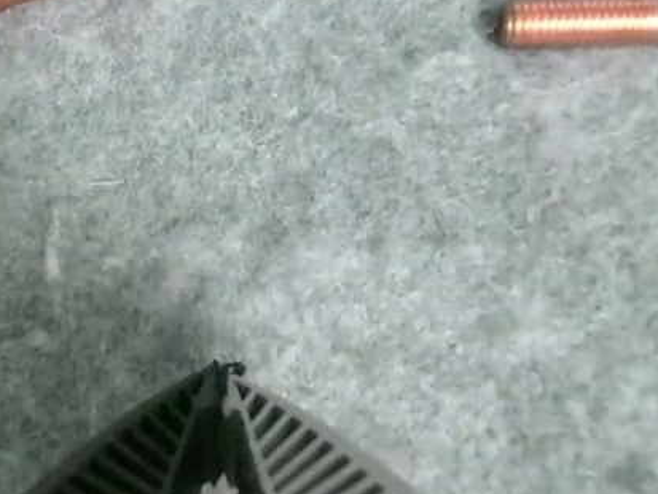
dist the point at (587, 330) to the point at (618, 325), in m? roughly 0.006 m
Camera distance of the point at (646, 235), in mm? roughly 139 mm
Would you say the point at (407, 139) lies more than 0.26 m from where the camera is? no
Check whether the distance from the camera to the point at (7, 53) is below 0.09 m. no
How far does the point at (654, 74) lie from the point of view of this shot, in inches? roughly 5.6 in
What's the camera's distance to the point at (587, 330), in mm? roughly 137 mm
